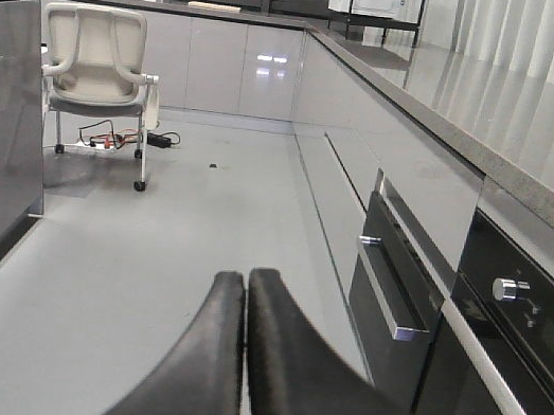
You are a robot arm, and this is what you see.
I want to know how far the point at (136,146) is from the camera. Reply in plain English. The depth at the point at (136,146) is 3.22 m.
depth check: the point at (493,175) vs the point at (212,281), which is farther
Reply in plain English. Out of the point at (493,175) and the point at (212,281), the one further from the camera is the point at (212,281).
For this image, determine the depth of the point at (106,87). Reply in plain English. Relative to the camera, the point at (106,87) sits at a depth of 2.41 m.
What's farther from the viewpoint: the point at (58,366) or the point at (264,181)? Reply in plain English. Ranking the point at (58,366) and the point at (264,181) by depth, the farther comes out as the point at (264,181).
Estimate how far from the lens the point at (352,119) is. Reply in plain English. Along the camera's viewing axis, the point at (352,119) is 1.89 m out.
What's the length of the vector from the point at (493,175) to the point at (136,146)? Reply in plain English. distance from the point at (493,175) to the point at (136,146) is roughly 2.72 m
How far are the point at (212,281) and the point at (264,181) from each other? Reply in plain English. The distance from the point at (212,281) to the point at (264,181) is 1.16 m.
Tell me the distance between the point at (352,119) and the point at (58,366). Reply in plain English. The segment joining the point at (352,119) and the point at (58,366) has a length of 1.23 m.
